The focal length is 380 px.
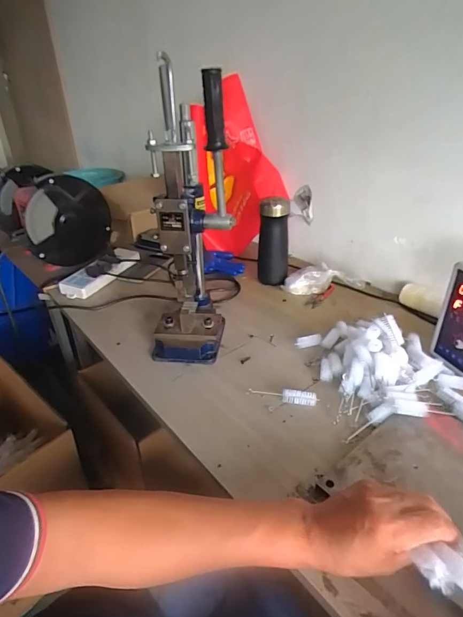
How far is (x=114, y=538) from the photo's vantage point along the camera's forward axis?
347mm

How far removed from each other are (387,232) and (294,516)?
0.690 m

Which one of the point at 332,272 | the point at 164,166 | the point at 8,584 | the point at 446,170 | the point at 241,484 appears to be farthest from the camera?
the point at 332,272

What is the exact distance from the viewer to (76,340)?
39.73 inches

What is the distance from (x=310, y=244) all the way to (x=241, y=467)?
71.3cm

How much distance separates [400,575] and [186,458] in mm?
513

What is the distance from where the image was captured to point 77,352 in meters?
1.051

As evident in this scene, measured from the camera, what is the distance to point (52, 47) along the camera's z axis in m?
1.847

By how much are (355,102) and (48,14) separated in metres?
1.709

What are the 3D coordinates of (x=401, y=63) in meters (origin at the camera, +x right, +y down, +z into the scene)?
(0.285, -0.410, 0.634)

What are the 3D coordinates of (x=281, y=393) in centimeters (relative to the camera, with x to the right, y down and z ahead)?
(7.8, 13.3, 58.9)

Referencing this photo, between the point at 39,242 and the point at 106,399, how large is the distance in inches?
17.88

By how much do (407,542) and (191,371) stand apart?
41.7 centimetres

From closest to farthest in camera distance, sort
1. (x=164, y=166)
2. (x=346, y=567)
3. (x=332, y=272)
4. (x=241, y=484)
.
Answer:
(x=346, y=567)
(x=241, y=484)
(x=164, y=166)
(x=332, y=272)

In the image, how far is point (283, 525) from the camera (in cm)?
37.4

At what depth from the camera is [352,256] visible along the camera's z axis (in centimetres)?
96.3

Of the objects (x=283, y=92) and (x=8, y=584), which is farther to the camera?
(x=283, y=92)

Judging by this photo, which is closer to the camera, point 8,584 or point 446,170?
point 8,584

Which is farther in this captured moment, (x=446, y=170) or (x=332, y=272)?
(x=332, y=272)

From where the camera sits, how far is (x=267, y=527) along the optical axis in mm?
372

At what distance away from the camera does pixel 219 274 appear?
3.257 feet

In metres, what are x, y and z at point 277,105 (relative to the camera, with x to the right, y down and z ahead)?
(0.107, -0.470, 0.875)

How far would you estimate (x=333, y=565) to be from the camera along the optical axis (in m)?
0.356
